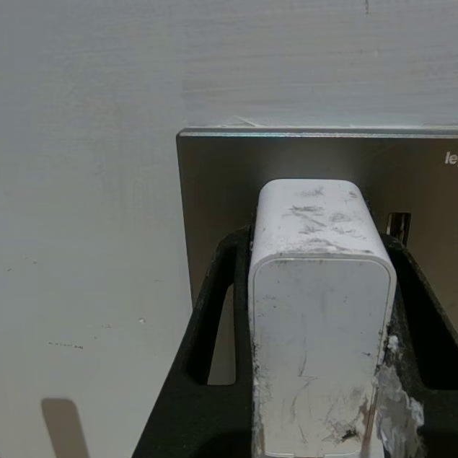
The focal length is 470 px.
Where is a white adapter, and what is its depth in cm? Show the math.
Position in the image: (321, 318)
Opposite edges: (249, 321), (389, 324)
Apparent span = √((389 − 249)² + (324 − 321)²) = 140 px
Real span ≈ 3.0 cm
Depth = focal length × real span / apparent span = 470 × 3.0 / 140 = 10.1 cm
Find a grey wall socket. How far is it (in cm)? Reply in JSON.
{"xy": [456, 217], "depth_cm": 13.1}
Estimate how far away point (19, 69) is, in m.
0.13
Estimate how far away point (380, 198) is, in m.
0.13
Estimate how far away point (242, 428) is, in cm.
7.4
